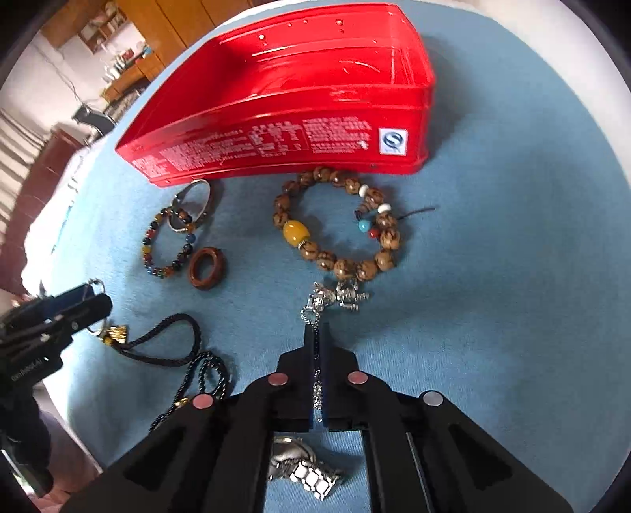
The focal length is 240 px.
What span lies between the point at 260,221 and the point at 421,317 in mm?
114

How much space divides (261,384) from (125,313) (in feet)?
0.576

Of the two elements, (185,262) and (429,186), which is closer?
(429,186)

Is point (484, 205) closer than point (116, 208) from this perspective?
Yes

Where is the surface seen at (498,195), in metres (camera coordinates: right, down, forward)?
(0.121, -0.049, 0.122)

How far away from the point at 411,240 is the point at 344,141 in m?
0.067

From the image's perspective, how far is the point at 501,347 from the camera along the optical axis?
98 mm

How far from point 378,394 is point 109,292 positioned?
251mm

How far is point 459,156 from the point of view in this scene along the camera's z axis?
13.5 centimetres

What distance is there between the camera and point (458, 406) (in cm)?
9.5

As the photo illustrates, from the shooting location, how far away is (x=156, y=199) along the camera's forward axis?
193mm

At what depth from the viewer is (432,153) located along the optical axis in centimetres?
14.1

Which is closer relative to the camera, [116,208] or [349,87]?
[349,87]

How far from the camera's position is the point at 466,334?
10.6 centimetres

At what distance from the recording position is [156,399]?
13.3cm

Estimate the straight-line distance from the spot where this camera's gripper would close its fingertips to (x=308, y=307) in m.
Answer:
0.016

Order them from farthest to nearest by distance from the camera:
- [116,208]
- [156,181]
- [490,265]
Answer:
[116,208], [156,181], [490,265]

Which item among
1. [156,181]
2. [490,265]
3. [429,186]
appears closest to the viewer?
[490,265]

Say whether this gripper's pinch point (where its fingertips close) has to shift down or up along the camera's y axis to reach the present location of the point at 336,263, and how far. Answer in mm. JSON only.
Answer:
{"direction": "up", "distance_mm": 39}

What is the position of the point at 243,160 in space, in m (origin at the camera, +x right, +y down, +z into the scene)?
(-0.050, -0.075, 0.151)

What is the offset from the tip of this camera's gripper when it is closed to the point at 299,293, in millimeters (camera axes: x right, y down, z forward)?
(-10, -23, 5)

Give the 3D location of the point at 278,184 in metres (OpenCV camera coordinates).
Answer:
(-0.026, -0.059, 0.160)

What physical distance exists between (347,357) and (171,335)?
0.128 meters

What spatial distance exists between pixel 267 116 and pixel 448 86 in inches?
7.48

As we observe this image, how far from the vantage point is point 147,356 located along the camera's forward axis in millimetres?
145

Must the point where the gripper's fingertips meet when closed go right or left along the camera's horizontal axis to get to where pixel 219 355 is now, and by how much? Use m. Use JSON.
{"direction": "left", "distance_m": 0.060}

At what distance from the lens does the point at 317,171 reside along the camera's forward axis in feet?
0.478
